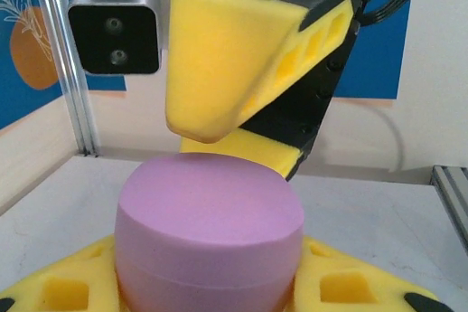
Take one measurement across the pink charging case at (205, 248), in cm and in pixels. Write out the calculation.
Actual span ≈ 3.6 cm
Opposite edges: (116, 248), (300, 248)
Apparent span = 300 - 116 = 184 px
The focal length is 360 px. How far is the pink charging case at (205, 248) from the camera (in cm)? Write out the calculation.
Distance = focal length · actual span / apparent span = 360 · 3.6 / 184 = 7.0 cm
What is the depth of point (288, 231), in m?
0.068
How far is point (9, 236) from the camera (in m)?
0.559
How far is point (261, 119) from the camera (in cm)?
16.7
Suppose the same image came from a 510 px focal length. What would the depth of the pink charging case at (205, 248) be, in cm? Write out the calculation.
Distance = focal length · actual span / apparent span = 510 · 3.6 / 184 = 10.0 cm
